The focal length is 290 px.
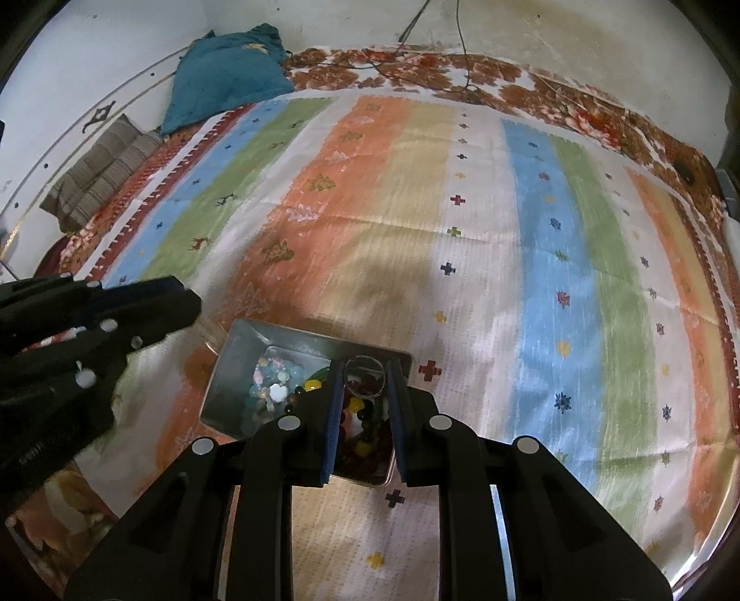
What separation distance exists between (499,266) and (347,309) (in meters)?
0.172

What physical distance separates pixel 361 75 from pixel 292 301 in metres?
0.704

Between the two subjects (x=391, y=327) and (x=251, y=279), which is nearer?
(x=391, y=327)

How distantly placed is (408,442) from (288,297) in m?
0.238

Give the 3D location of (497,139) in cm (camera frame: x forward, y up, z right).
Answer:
(42.8, 30.3, 23.7)

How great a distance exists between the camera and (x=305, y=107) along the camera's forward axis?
0.530 m

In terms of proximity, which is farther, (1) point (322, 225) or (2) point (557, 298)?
(1) point (322, 225)

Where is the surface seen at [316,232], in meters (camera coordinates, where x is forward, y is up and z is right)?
(0.330, 0.084, -0.064)

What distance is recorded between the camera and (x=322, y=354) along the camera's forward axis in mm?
232

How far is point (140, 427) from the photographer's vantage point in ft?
0.688

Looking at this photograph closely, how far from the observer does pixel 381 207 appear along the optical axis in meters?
0.348

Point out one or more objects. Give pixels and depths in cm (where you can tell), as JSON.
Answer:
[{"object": "metal jewelry box", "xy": [241, 343], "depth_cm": 21.3}, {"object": "thin wire ring", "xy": [365, 377]}, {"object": "striped pillow", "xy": [101, 171]}, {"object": "striped cloth", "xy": [532, 277], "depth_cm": 28.1}]

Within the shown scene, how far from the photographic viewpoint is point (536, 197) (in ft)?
1.136

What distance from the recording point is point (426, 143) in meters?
0.418

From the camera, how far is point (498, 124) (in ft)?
1.515

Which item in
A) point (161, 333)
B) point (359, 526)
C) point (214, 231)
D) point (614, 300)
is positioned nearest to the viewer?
point (161, 333)

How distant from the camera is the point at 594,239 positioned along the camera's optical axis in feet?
1.006

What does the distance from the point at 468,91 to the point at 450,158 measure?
363 millimetres
